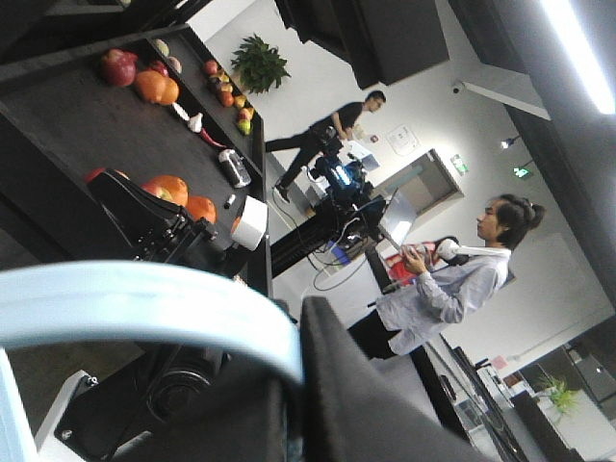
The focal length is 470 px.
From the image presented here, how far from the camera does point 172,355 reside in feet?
1.305

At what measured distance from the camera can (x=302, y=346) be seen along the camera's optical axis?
0.347 feet

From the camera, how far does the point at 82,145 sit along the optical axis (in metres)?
1.029

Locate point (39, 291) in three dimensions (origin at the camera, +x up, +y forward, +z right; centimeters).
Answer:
(-1.3, 7.7, -4.1)

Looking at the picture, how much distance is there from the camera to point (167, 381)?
0.386 m

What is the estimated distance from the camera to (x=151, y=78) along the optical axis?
4.874ft

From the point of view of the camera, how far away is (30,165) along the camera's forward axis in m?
0.768

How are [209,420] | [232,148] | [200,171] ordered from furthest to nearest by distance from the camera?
[232,148] → [200,171] → [209,420]

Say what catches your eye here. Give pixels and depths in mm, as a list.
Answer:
- handle [145, 298]: 78 mm

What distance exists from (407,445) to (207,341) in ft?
0.116

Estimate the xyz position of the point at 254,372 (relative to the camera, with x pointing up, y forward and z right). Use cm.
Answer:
(-2.8, 8.3, -0.7)

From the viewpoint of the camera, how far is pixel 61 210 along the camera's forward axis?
79.9 centimetres

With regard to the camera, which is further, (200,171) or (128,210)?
(200,171)

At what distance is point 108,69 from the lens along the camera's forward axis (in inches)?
52.03

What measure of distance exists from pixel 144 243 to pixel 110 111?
37.92 inches

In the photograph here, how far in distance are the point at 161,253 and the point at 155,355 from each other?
88 mm

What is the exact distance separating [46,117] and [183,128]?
0.749 meters

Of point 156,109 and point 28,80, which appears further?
point 156,109
